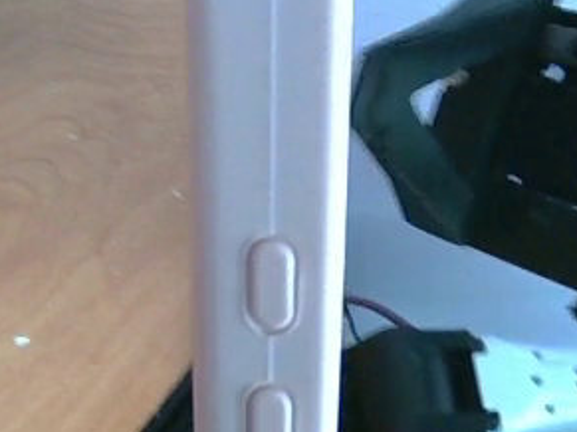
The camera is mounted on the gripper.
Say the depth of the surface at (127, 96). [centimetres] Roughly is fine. About 50cm from the camera.
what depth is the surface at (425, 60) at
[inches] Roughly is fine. 7in from the camera.
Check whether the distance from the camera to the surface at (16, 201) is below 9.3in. no
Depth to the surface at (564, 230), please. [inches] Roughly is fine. It's about 8in away.
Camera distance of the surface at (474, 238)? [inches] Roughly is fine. The camera is 8in from the surface at (474, 238).
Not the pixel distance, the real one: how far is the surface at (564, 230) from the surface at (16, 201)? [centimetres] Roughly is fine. Estimated: 26cm.
